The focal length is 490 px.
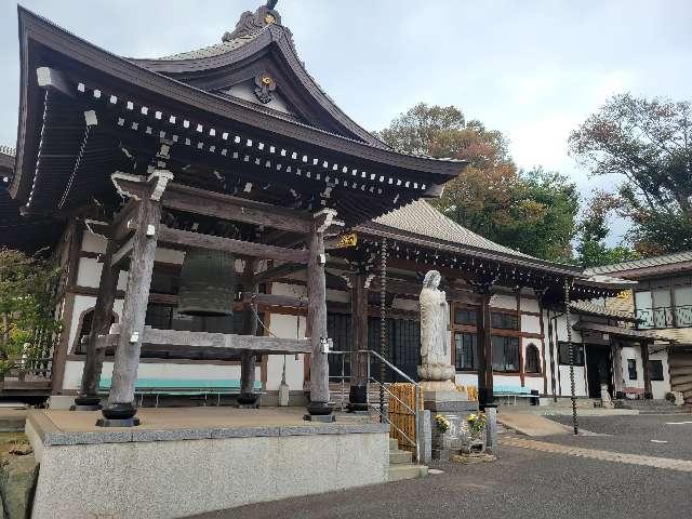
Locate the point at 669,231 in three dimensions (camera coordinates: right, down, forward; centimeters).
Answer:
(2234, -190, 3394)

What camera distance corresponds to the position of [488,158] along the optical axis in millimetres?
34438

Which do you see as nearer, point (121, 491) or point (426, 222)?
point (121, 491)

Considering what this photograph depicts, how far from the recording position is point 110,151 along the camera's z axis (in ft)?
21.6

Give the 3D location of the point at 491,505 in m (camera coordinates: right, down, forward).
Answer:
(1.79, 3.02, 6.04)

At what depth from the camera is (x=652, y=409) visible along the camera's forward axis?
20.7 m

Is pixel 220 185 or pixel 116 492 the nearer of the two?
pixel 116 492

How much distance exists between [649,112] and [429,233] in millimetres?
28977

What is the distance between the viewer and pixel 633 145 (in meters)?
35.8

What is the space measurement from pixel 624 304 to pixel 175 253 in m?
30.5

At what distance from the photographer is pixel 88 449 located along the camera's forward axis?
525 centimetres

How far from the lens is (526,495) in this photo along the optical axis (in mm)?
6527

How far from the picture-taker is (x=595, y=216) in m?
38.2

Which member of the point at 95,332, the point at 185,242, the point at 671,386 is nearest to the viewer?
the point at 185,242

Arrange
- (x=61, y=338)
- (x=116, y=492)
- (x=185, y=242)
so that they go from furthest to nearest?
(x=61, y=338)
(x=185, y=242)
(x=116, y=492)

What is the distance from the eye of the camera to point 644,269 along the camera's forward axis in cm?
2664

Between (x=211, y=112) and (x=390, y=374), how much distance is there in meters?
11.6

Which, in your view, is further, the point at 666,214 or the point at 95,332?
the point at 666,214

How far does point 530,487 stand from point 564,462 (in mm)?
2317

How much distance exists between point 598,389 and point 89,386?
20915mm

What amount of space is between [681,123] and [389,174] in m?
35.9

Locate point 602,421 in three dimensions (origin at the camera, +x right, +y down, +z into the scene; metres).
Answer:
(8.30, 5.23, 15.90)

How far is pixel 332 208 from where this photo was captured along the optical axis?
27.4 ft
